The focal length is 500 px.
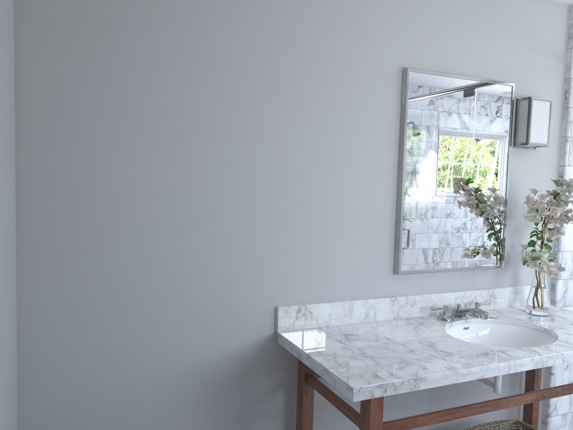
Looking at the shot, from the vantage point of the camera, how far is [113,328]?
1.89 metres

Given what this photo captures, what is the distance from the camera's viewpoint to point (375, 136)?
90.8 inches

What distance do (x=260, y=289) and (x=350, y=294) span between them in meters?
0.45

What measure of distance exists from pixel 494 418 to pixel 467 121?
1645 millimetres

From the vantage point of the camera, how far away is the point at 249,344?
6.97ft

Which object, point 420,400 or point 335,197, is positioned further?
point 420,400

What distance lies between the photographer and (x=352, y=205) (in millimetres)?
2282

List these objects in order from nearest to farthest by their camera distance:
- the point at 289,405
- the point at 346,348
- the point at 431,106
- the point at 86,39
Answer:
the point at 86,39 → the point at 346,348 → the point at 289,405 → the point at 431,106

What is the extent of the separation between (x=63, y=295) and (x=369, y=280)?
1320 mm

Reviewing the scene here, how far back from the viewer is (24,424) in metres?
1.79

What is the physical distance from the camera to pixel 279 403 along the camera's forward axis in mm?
2205

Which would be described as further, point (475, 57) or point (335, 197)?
point (475, 57)

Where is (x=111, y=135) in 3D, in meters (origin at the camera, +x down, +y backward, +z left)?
(-0.30, -1.84, 0.65)

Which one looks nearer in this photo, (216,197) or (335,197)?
(216,197)

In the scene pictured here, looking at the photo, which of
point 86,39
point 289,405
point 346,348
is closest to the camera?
point 86,39

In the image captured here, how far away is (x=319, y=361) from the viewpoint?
1.82m

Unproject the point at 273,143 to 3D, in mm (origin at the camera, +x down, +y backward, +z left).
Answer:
(-302, -2101, 56)

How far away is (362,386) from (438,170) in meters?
1.24

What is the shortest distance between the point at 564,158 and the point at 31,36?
8.81 ft

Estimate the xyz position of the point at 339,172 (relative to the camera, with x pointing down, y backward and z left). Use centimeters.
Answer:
(-19, -224, -24)

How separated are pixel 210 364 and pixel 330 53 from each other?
1.43m

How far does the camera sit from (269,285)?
2141 millimetres

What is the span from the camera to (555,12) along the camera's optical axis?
2.72m
